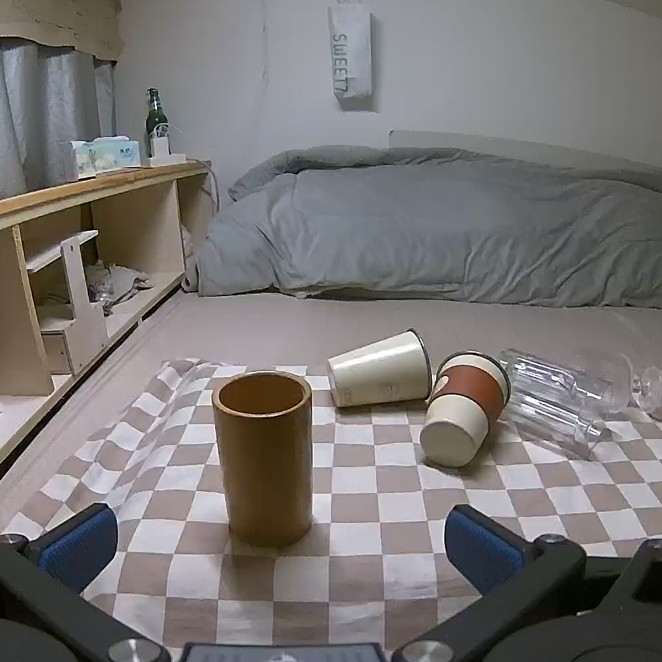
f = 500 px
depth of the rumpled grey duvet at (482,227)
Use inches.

Close to 45 in.

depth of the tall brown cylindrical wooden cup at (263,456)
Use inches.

Close to 13 in.

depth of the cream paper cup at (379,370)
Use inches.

Close to 21 in.

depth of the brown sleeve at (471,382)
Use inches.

Close to 18 in.

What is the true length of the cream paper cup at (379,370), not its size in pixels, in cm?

About 11 cm.

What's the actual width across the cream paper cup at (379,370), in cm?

I'd say 7 cm.

